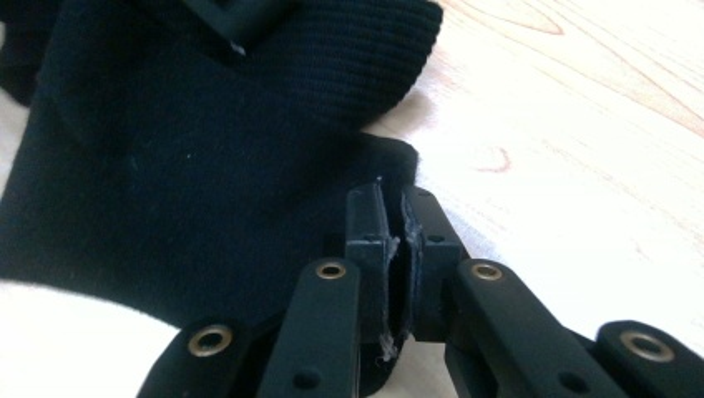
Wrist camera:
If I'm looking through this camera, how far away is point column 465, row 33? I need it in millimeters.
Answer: 147 millimeters.
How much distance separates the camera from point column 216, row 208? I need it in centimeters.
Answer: 10.3 centimeters.
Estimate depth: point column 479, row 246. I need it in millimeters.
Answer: 118 millimeters.
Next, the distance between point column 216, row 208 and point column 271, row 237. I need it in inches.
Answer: 0.7 inches.
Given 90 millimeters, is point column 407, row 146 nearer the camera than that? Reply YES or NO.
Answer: NO.
